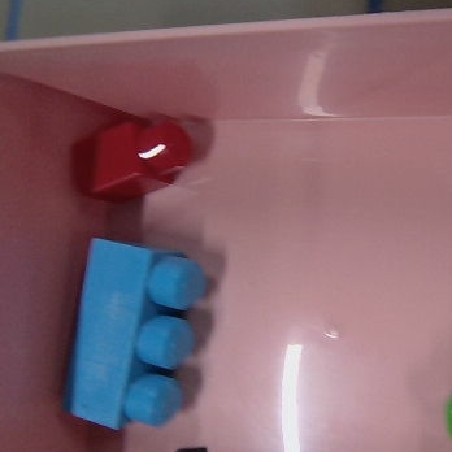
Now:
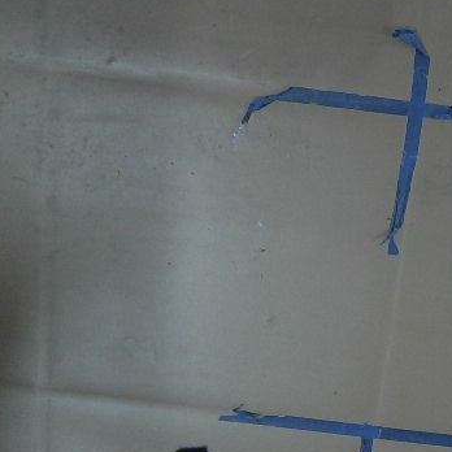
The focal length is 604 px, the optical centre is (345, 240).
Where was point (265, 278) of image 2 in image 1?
out of view
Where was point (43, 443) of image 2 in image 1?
out of view
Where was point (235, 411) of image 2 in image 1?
out of view
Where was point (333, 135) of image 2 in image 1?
out of view
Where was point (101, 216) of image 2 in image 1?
out of view
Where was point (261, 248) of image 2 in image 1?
out of view
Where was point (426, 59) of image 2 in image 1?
out of view
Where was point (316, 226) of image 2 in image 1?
out of view
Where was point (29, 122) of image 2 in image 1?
out of view
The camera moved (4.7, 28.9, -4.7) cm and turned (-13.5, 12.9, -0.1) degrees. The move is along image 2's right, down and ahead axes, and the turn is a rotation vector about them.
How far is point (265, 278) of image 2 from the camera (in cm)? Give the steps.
Match in image 1: out of view, so can't triangulate
Estimated depth ≈ 43.5 cm
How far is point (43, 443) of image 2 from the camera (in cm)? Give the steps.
Match in image 1: out of view, so can't triangulate
Estimated depth ≈ 46.3 cm
